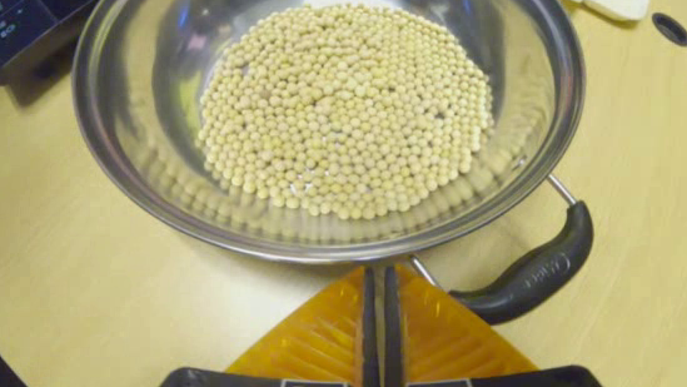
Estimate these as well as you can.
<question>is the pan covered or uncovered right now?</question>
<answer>Uncovered, no lid on</answer>
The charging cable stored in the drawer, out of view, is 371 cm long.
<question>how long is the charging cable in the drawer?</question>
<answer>The charging cable in the drawer is 371 cm long.</answer>
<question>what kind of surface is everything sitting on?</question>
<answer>It's all on a light, wood-look tabletop.</answer>
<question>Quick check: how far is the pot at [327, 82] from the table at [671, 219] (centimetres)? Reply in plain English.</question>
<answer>My estimate is 26.0 cm.</answer>
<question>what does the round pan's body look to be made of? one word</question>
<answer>Metal</answer>
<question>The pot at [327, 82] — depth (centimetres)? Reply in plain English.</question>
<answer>The camera is 23.5 cm from the pot at [327, 82].</answer>
